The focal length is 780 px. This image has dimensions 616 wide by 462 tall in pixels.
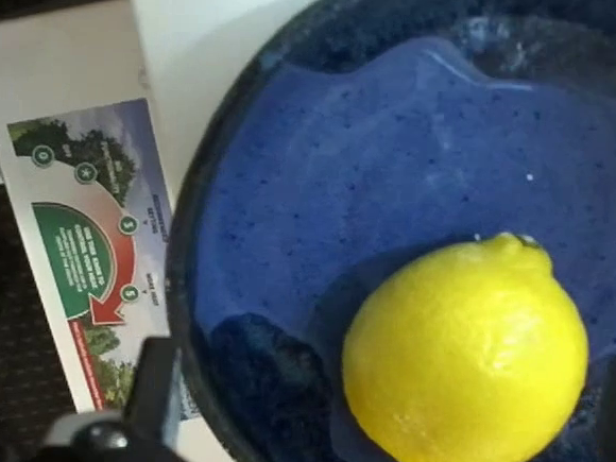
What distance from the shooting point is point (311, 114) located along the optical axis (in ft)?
0.776

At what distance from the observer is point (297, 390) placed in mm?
259

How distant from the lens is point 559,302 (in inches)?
9.47

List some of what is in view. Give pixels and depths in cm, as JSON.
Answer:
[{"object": "yellow lemon", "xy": [468, 359], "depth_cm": 22.9}]

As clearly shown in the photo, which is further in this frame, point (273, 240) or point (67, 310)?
point (67, 310)

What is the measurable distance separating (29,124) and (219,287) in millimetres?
223

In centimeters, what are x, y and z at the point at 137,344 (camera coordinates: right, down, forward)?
(-10.3, 6.9, 46.2)

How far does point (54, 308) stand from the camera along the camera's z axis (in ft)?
1.467

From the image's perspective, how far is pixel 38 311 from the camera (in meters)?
1.116

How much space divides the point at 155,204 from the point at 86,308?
77 millimetres

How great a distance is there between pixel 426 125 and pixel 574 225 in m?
0.062

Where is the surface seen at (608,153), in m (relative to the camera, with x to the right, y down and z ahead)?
(0.095, -0.024, 0.257)

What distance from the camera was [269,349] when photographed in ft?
0.835

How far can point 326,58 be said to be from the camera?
0.223m

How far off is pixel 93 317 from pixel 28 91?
134 mm

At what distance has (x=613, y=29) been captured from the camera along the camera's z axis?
23.3cm

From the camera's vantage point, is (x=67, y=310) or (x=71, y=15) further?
(x=67, y=310)

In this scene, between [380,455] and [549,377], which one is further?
[380,455]
